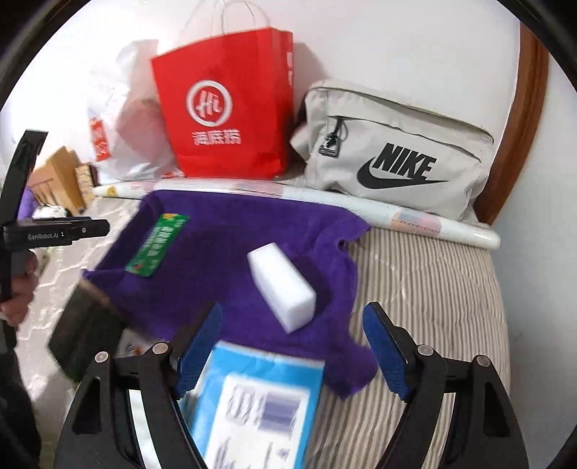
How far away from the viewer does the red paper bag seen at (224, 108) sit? 296 mm
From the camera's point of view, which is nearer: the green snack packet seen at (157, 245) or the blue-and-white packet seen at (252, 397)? the blue-and-white packet
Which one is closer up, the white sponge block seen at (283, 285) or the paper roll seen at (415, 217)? the white sponge block
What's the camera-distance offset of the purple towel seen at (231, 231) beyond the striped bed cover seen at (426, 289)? 60 mm
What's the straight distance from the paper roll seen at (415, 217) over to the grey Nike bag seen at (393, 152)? 100 mm
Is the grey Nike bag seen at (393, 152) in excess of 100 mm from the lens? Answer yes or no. yes
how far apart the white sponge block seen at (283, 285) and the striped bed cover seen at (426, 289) 195 mm
